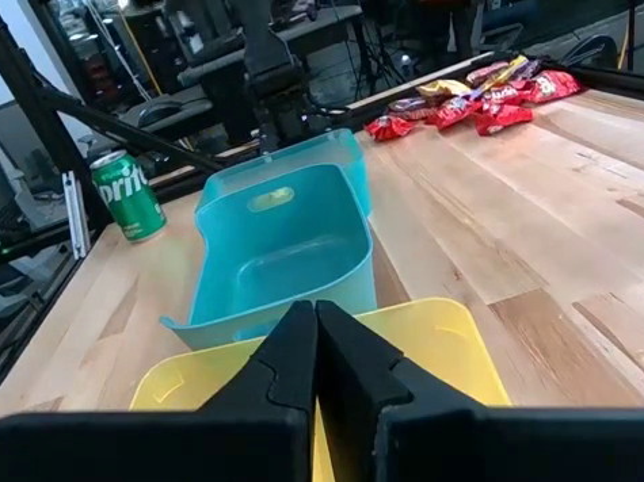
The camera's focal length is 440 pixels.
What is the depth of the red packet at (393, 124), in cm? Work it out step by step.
Actual size ≈ 6.0 cm
Edges: (367, 132), (409, 121)
Apparent size = √((409 - 367)² + (132 - 121)²) = 43 px
Depth = focal length × actual size / apparent size = 440 × 6.0 / 43 = 61.4 cm
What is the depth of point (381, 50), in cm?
349.3
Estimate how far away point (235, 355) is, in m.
0.25
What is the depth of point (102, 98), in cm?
356.1
